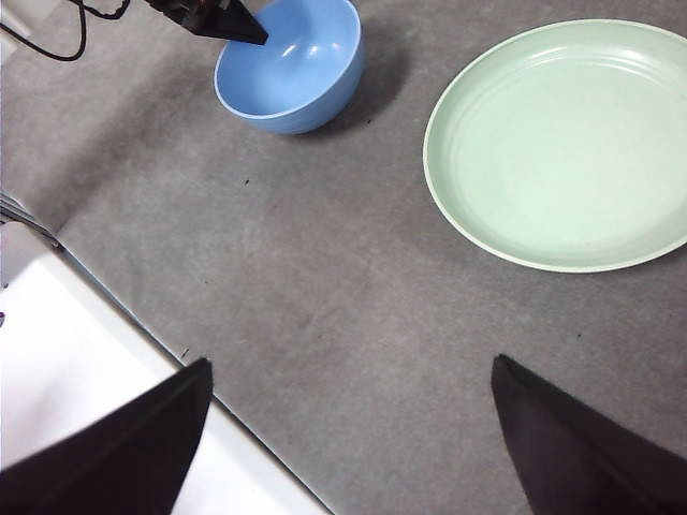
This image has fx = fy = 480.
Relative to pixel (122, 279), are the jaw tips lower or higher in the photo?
lower
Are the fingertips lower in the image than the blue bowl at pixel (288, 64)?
yes
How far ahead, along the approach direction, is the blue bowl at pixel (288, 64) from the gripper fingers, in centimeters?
about 39.8 cm
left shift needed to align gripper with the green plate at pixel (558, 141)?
no
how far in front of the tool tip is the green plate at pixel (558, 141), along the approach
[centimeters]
about 25.6 cm
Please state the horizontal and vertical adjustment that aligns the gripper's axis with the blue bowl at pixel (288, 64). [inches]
left 2.4 in, up 2.9 in
